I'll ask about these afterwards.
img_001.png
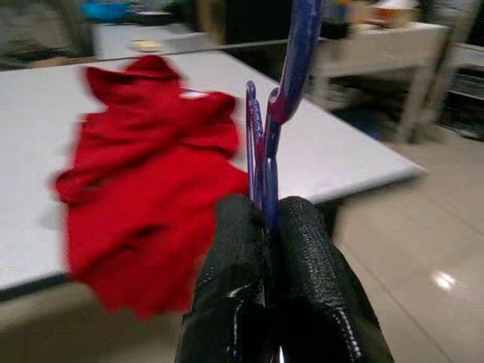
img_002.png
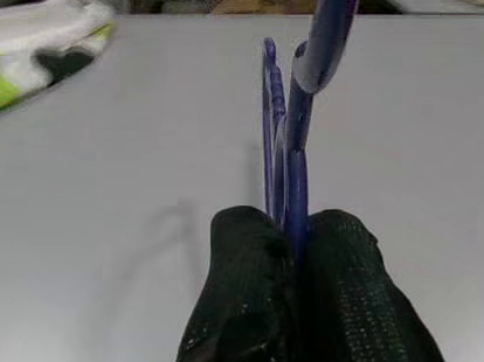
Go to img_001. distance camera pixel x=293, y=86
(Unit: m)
0.061 m
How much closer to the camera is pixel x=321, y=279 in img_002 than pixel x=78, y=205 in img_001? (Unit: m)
0.202 m
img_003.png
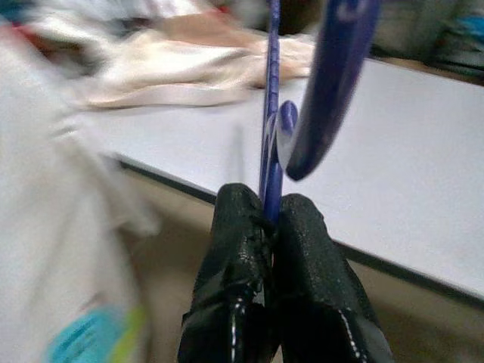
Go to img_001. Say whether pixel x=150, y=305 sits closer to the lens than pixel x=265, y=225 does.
no
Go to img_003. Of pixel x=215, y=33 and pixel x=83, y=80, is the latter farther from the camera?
no
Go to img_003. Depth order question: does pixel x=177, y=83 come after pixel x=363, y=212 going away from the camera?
yes
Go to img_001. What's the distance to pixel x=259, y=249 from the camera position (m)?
0.067 m
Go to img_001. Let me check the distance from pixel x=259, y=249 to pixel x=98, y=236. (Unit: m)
0.210 m
